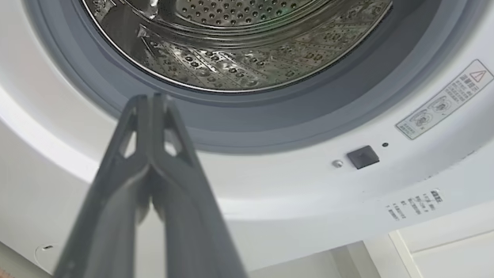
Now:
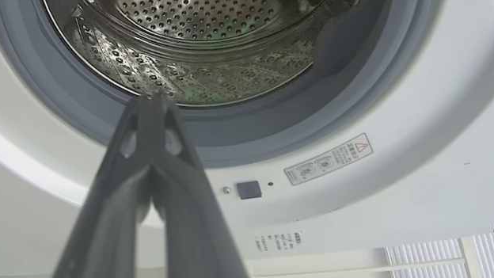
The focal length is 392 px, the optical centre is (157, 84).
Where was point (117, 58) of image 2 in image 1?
[192, 62]
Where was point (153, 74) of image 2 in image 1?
[232, 67]
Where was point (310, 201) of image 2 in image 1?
[437, 153]
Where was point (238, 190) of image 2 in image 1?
[351, 160]
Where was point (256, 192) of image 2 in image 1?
[372, 158]
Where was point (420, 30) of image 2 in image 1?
out of view
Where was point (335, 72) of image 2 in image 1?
[419, 3]
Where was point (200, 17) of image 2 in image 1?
out of view
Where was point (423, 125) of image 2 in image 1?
out of view
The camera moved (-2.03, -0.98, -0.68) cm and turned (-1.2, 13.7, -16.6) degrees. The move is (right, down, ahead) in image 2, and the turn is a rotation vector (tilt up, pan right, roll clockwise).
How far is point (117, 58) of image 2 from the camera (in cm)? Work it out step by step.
Same point in image 1: (192, 62)
Lens distortion: small
Corrected for the turn = (192, 62) rotated by (1.2, -13.7, 16.6) degrees = (105, 51)
Parallax in x = 105 - 117 = -12 px
Pixels from centre = 105 - 157 = -52 px
Depth = (focal length * move right - pixels from centre * move ahead) / parallax = (392 * (-2.03) - (-52) * (-0.68)) / (-12) = (-795.76 - 35.36) / (-12) = -831.12 / (-12) = 69.3 cm
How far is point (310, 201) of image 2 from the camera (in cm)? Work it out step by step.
Same point in image 1: (437, 153)
Lens distortion: too large to triangulate
Depth by eye ~ 39.5 cm
